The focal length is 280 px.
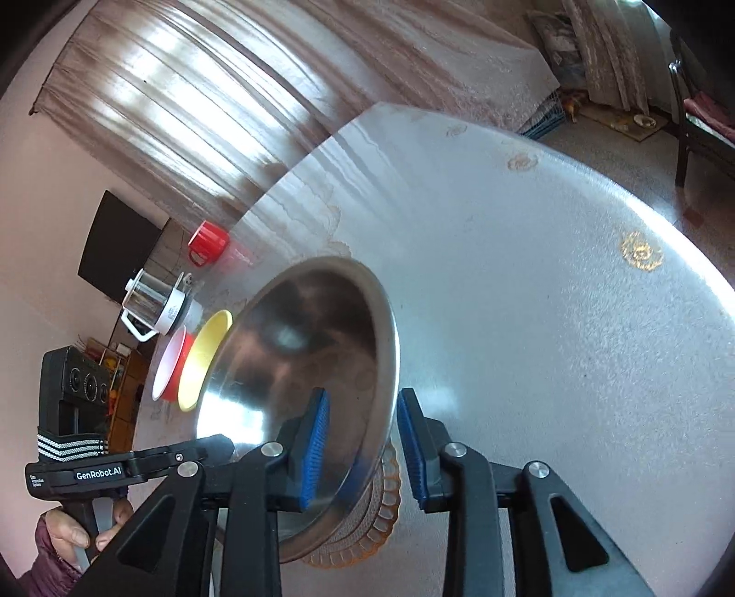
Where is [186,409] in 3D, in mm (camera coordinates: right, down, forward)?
(-175, 89, 235)

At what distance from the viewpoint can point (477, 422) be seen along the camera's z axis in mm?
112

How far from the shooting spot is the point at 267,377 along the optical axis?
19.6 centimetres

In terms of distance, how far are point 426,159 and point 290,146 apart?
1563mm

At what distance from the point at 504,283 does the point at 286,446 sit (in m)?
0.130

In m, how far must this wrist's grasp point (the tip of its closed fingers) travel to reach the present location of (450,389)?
0.043

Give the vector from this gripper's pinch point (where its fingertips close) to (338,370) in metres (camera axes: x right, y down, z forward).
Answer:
(-0.015, -0.005, 0.048)

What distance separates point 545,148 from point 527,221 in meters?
0.089

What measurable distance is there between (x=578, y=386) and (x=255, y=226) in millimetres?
593

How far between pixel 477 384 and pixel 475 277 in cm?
6.4

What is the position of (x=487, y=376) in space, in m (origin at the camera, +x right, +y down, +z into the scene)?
(0.059, 0.026, 0.120)

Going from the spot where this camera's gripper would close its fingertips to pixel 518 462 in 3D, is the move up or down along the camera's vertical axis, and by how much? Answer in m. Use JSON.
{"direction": "down", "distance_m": 0.021}

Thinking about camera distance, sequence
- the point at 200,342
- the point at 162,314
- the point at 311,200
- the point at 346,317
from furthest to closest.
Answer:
the point at 162,314
the point at 311,200
the point at 200,342
the point at 346,317

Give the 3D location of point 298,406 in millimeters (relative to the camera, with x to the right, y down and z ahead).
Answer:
(-42, 58, 182)

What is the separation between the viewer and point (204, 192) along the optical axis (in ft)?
4.981

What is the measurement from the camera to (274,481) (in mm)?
67

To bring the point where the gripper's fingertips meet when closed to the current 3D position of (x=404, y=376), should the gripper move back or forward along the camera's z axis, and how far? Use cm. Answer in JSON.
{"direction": "forward", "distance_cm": 2.2}

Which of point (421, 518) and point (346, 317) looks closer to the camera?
point (421, 518)

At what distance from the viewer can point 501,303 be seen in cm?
13.3

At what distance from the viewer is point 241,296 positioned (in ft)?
1.249

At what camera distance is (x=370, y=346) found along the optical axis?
16.7 centimetres

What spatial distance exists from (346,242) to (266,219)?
1.062ft

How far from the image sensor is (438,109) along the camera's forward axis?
3.659 feet

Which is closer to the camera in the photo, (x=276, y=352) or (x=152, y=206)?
(x=276, y=352)

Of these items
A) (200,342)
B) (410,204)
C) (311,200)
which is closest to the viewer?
(410,204)

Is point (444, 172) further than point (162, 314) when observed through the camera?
No

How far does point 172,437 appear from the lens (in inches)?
13.48
